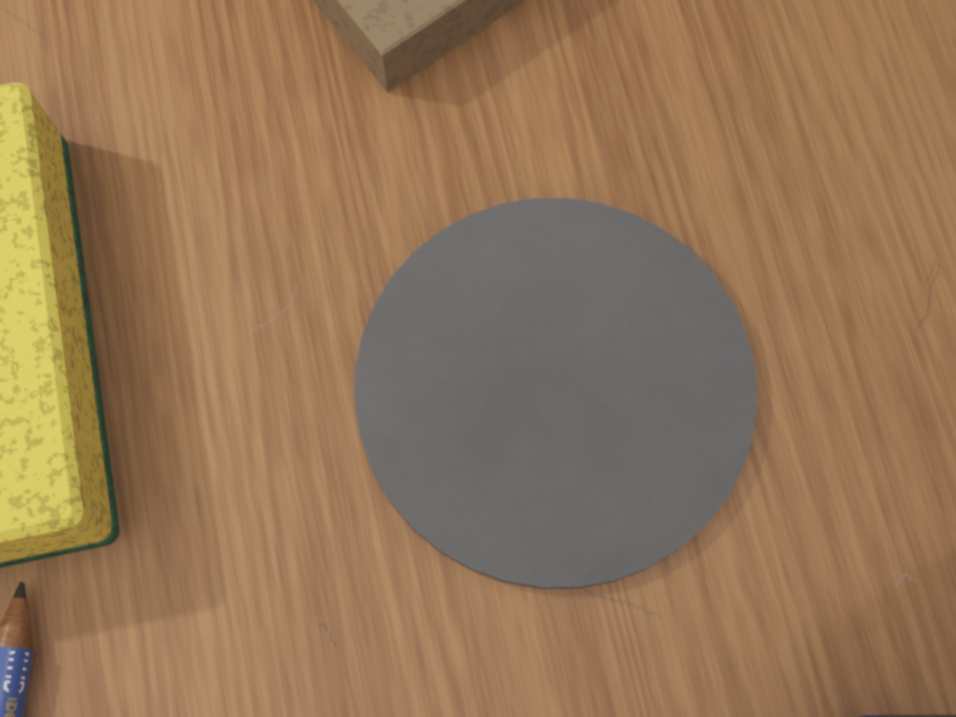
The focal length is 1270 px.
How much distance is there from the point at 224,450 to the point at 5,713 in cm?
7.9

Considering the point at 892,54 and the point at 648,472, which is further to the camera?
the point at 892,54

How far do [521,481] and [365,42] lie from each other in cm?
12.1

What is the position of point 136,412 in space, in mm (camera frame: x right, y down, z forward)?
(-86, 14, 321)

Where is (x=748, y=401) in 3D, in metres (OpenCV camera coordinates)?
(0.068, 0.011, 0.318)

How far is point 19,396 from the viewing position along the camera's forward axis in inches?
11.33

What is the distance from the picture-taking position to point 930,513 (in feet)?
1.032

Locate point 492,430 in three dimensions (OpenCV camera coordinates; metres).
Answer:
(0.004, 0.018, 0.316)

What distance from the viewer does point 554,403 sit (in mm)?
318

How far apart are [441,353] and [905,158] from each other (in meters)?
0.136

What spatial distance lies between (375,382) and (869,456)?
4.95 inches

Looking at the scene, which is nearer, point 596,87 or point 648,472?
point 648,472

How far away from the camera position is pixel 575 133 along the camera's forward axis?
34.2cm

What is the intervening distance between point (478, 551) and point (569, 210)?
0.092 m

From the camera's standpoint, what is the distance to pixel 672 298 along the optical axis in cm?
32.5

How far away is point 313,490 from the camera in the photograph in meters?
0.316

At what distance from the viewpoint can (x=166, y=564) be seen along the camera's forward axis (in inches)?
12.23

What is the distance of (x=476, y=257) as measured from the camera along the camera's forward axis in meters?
0.328

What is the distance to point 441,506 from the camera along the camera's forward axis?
311 mm

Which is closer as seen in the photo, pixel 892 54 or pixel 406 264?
pixel 406 264
